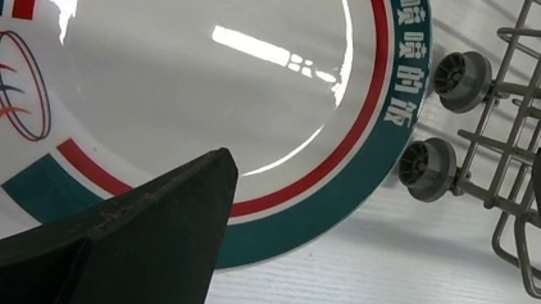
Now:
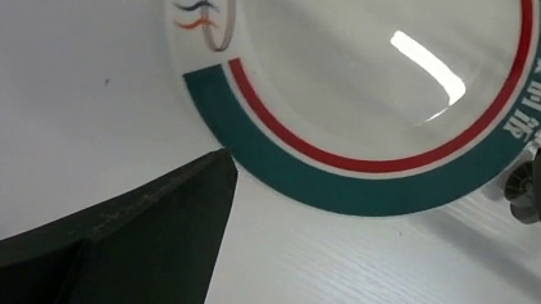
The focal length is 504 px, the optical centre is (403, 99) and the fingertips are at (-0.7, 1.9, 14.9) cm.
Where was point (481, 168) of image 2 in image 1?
[374, 166]
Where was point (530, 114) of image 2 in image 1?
[405, 99]
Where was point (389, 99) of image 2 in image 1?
[264, 124]
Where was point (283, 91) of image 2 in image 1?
[139, 157]
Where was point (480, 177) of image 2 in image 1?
[376, 175]
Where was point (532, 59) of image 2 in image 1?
[394, 45]
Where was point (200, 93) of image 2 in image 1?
[34, 200]
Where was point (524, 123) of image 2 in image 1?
[403, 109]
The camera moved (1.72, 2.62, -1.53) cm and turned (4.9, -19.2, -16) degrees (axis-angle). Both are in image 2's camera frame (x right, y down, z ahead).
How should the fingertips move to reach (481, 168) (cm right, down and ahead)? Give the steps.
Same point in image 1: (374, 166)
Lens distortion: small
With the camera's turn undone = (374, 166) rotated by (-4.9, 19.2, 16) degrees = (520, 226)
Disparity in y = 226 − 168 = 58 px
Pixels from centre = 226 − 99 = 127 px
Depth = (focal length × move down − pixels from centre × move ahead) / disparity = (504 × 2.62 − 127 × (-1.53)) / 58 = (1320.48 − (-194.31)) / 58 = 1514.79 / 58 = 26.1 cm
Right of the camera = (x − centre x) × depth / focal length = (481 − 403) × 26.1 / 504 = 4.0 cm
Down from the camera = (y − centre y) × depth / focal length = (168 − 99) × 26.1 / 504 = 3.6 cm
From the fingertips = (right, down, depth) − fingertips = (4.0, 3.6, 26.1) − (-0.7, 1.9, 14.9) = (4.7, 1.7, 11.2) cm
Is that point where the fingertips would close? no
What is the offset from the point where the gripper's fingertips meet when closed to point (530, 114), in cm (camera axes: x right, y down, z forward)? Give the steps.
Same point in image 1: (405, 99)
Lens distortion: small
With the camera's turn undone = (405, 99) rotated by (-4.9, 19.2, 16) degrees = (572, 169)
Disparity in y = 169 − 114 = 55 px
Pixels from centre = 169 − 99 = 70 px
Depth = (focal length × move down − pixels from centre × move ahead) / disparity = (504 × 2.62 − 70 × (-1.53)) / 55 = (1320.48 − (-107.1)) / 55 = 1427.58 / 55 = 26.0 cm
Right of the camera = (x − centre x) × depth / focal length = (530 − 403) × 26.0 / 504 = 6.6 cm
Down from the camera = (y − centre y) × depth / focal length = (114 − 99) × 26.0 / 504 = 0.8 cm
From the fingertips = (right, down, depth) − fingertips = (6.6, 0.8, 26.0) − (-0.7, 1.9, 14.9) = (7.3, -1.1, 11.1) cm
Is that point where the fingertips would close? no
